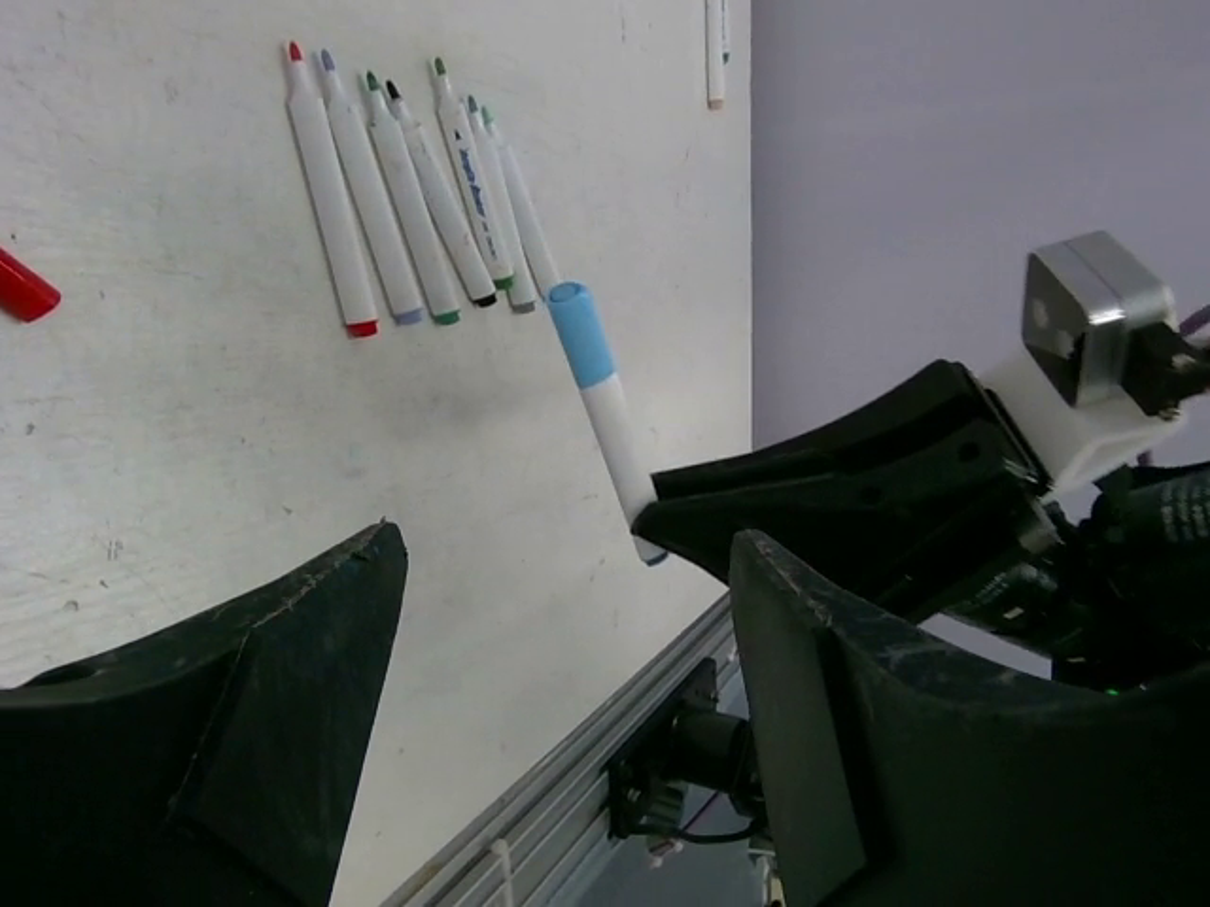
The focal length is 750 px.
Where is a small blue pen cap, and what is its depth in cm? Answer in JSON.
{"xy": [573, 310], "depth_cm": 20.9}
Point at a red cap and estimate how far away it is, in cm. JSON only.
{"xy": [40, 293], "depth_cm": 20.4}
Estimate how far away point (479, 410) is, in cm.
39.5
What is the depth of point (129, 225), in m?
0.23
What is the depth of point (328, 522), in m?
0.31
